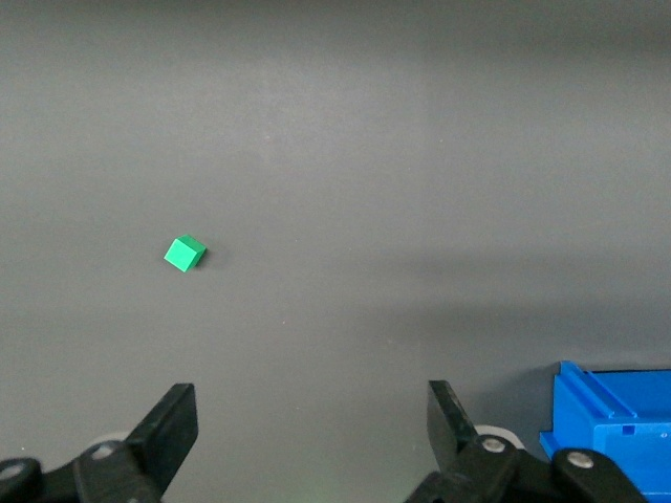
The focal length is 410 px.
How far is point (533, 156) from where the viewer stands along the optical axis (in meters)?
0.54

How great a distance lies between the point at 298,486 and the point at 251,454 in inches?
3.70

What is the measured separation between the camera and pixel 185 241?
0.55 meters

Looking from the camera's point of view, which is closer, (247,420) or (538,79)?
(538,79)

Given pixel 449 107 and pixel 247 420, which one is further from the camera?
pixel 247 420

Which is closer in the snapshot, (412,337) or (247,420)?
(412,337)

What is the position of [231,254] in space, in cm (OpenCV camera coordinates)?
(-15.3, -0.3, 57.9)

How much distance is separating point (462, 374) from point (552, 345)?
0.14m

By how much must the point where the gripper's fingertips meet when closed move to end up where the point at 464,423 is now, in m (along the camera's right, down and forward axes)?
(0.047, -0.013, -0.046)

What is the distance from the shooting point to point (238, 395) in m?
0.62

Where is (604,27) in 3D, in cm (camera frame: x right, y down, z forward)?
(33.6, -28.9, 51.0)

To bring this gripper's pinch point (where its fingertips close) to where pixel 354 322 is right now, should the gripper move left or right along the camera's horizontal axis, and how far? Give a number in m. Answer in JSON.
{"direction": "right", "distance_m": 0.034}

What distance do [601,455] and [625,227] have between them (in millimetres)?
571

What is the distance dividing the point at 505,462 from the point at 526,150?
0.52 meters

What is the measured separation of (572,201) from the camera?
0.55 m

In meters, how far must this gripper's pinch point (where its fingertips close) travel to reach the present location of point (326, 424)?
0.50

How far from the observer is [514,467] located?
0.326 ft

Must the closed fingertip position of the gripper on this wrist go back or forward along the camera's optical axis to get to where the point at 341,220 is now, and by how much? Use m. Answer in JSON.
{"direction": "forward", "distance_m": 0.397}

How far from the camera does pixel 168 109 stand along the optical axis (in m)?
0.54

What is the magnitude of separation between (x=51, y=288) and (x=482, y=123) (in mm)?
658

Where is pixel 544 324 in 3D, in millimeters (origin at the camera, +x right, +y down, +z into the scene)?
(298, 99, 585)

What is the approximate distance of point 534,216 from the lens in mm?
556

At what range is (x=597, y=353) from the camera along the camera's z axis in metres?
0.59

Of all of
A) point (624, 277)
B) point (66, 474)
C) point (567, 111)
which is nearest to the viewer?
point (66, 474)

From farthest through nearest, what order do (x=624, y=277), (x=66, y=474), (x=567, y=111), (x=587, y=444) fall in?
(x=624, y=277), (x=567, y=111), (x=587, y=444), (x=66, y=474)

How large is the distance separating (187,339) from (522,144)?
1.803ft

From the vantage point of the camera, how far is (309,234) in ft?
1.86
